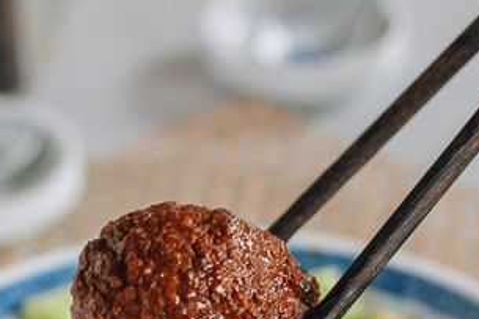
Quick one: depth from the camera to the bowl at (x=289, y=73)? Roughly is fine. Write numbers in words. seventy-one centimetres
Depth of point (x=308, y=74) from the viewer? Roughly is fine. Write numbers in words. seventy centimetres
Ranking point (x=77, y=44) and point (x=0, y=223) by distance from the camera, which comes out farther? point (x=77, y=44)
